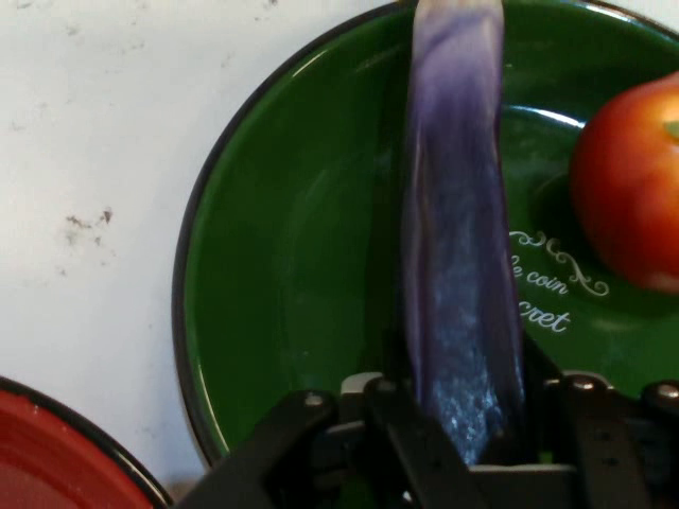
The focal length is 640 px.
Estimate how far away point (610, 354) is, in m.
0.23
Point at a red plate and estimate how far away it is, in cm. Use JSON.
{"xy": [53, 450], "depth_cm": 19.1}
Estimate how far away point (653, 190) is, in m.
0.19
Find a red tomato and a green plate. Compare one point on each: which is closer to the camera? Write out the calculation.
Red tomato: at (631, 190), depth: about 19.6 cm
Green plate: at (288, 276), depth: about 23.5 cm
Compare the depths: 19.6 < 23.5
Closer: red tomato
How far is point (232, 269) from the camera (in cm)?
22.0
